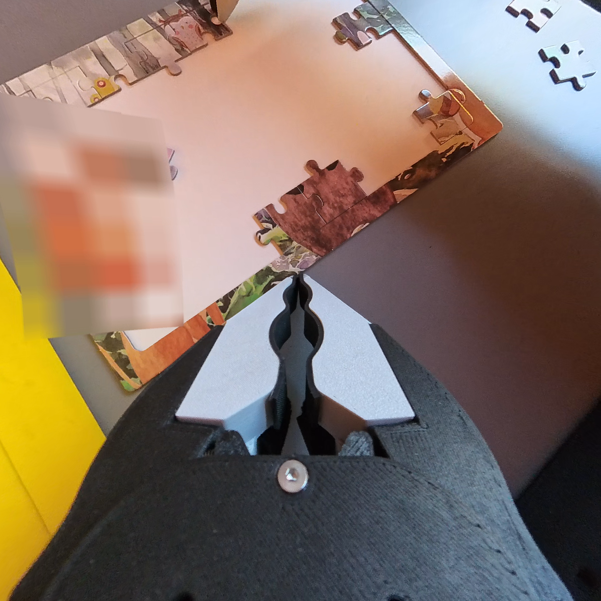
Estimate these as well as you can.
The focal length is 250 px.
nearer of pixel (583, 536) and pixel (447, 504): Pixel (447, 504).
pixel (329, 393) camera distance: 2.8 inches.
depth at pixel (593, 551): 4.7 inches.
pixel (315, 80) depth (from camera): 7.1 inches.
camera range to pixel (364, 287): 6.2 inches.
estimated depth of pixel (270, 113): 6.8 inches.
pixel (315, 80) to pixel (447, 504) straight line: 9.3 inches.
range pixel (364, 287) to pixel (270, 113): 5.3 inches.
